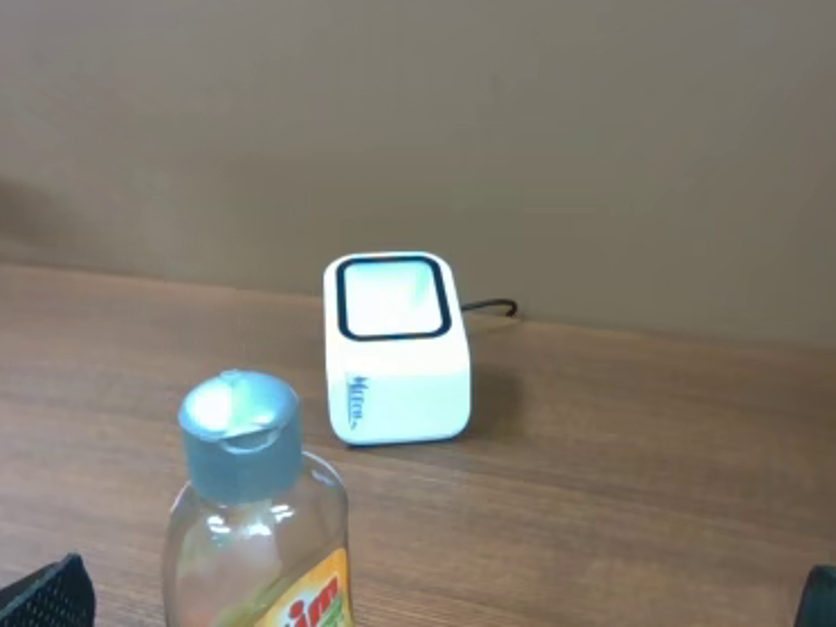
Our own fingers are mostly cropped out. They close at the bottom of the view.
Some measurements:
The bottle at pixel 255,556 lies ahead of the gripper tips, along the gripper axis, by 83 millimeters.
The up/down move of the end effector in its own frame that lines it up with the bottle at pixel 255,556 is 67 millimeters down.
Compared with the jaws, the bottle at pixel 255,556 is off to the left.
